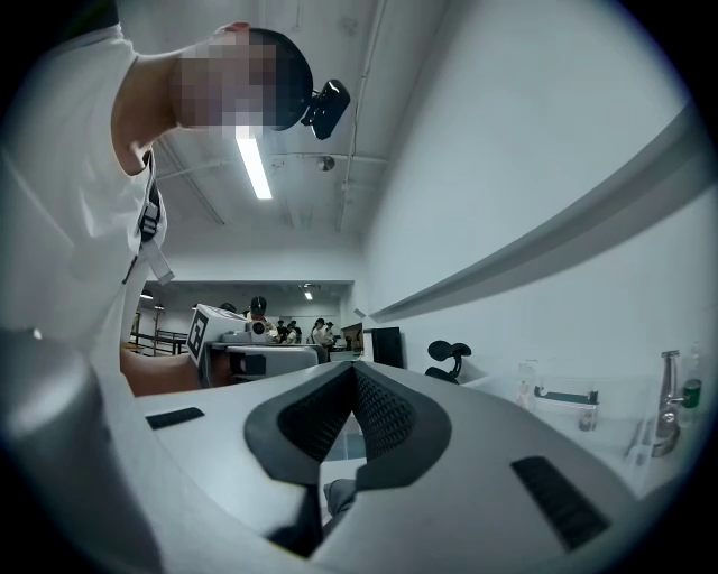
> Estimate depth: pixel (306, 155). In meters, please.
1.586 meters
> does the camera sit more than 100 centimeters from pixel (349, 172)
yes
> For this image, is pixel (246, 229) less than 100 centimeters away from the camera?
no
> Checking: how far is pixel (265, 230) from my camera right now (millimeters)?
3057 millimeters
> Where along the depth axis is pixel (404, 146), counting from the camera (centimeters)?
130.3 centimeters
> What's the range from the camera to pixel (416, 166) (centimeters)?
115.7 centimeters
